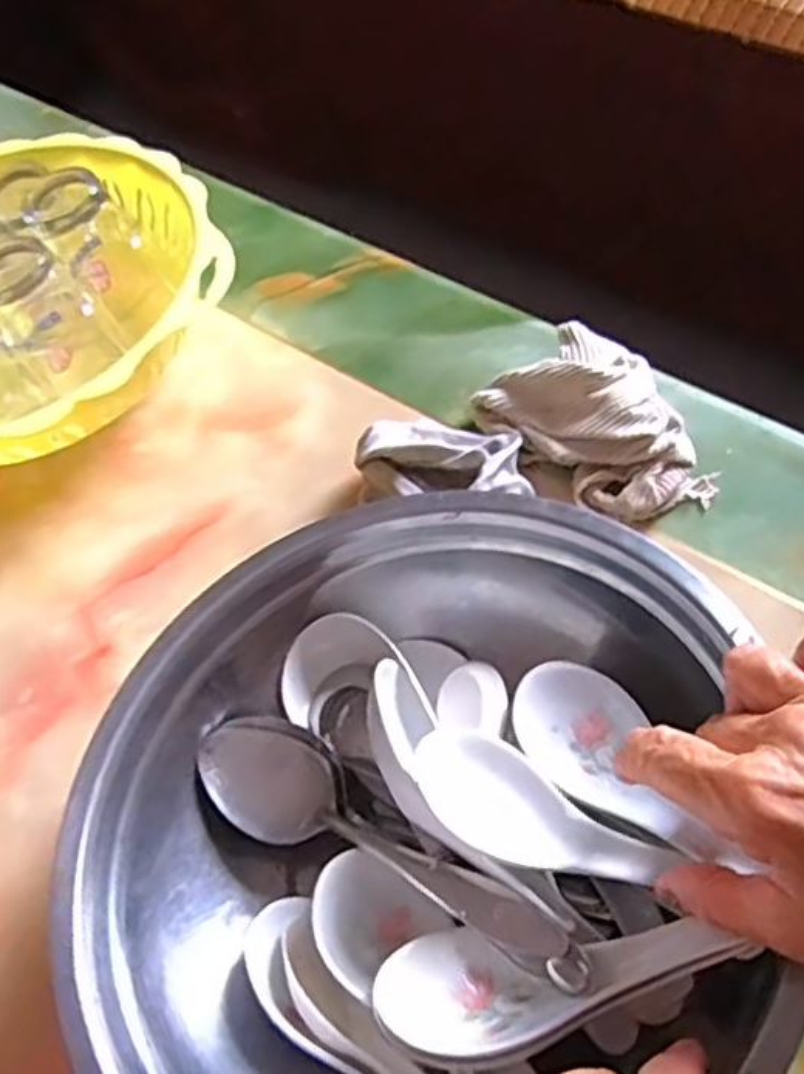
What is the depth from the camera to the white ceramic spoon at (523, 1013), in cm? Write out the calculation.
Opposite edges: (376, 972), (760, 952)
Physical size across the view ≈ 12.7 cm
Apparent size = √((760 − 376)² + (972 − 952)²) = 385 px
Focal length ≈ 890 px
Depth = focal length × physical size ÷ apparent size = 890 × 12.7 ÷ 385 = 29.4 cm
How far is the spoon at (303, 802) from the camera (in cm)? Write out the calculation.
Opposite edges: (197, 766), (590, 963)
Physical size across the view ≈ 16.4 cm
Apparent size = √((590 − 197)² + (963 − 766)²) = 440 px
Depth = focal length × physical size ÷ apparent size = 890 × 16.4 ÷ 440 = 33.2 cm
